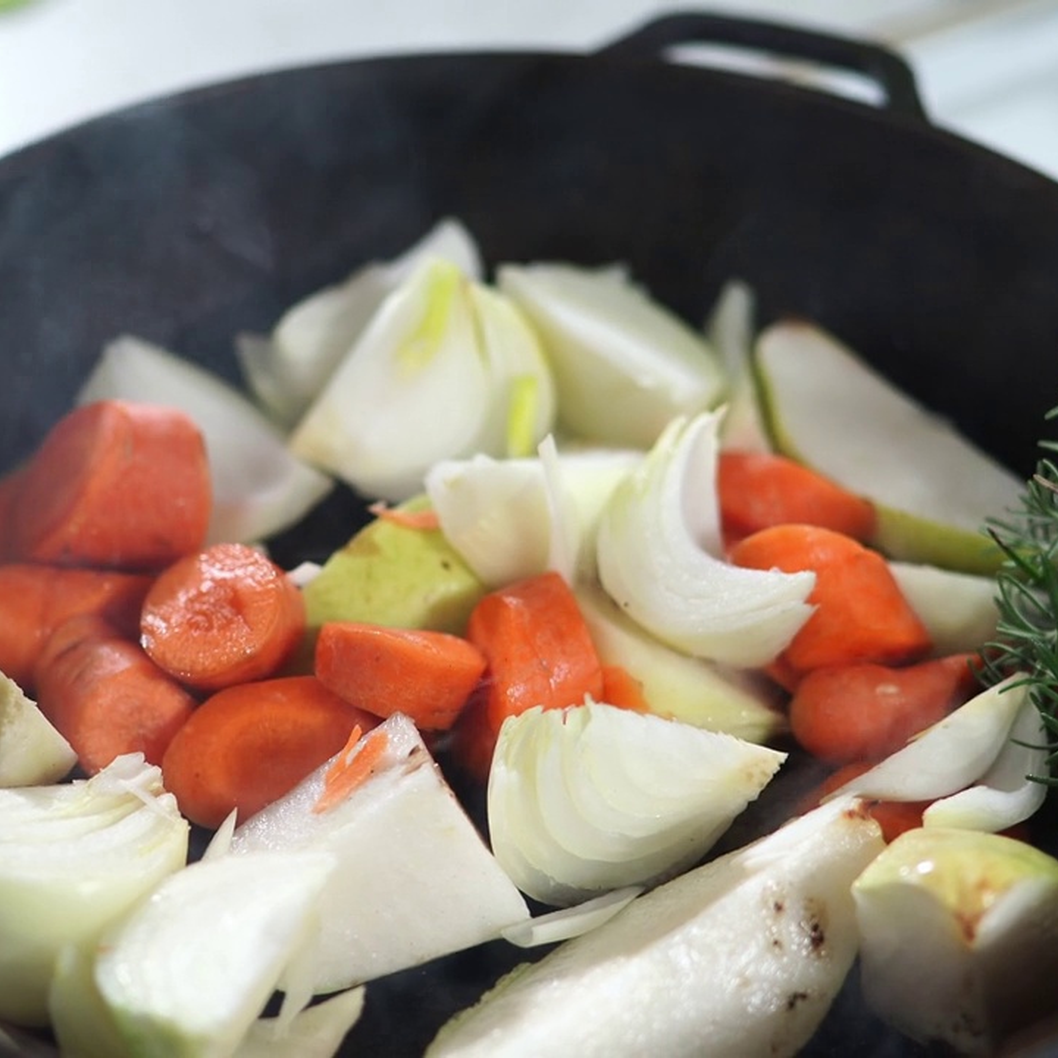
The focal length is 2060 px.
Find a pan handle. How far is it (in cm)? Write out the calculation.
Position in the image: (781, 46)
Edges: (600, 49), (913, 75)
Size in the image = √((913 − 600)² + (75 − 49)²) = 314 px
Real size ≈ 7.3 cm
Depth = focal length × real size ÷ size in the image = 2060 × 7.3 ÷ 314 = 47.9 cm
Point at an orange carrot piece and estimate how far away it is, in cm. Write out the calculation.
Position in the image: (256, 745)
Edges: (169, 789), (344, 703)
Size in the image = √((344 − 169)² + (789 − 703)²) = 195 px
Real size ≈ 3.5 cm
Depth = focal length × real size ÷ size in the image = 2060 × 3.5 ÷ 195 = 37.0 cm
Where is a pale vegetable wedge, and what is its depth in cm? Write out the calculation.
Position in the image: (694, 957)
Edges: (431, 1055), (879, 851)
Size in the image = √((879 − 431)² + (1055 − 851)²) = 492 px
Real size ≈ 8.0 cm
Depth = focal length × real size ÷ size in the image = 2060 × 8.0 ÷ 492 = 33.5 cm
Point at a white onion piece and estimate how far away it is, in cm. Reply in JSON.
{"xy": [31, 875], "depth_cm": 32.2}
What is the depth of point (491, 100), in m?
0.467
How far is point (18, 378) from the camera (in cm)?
45.5
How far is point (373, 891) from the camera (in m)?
0.343
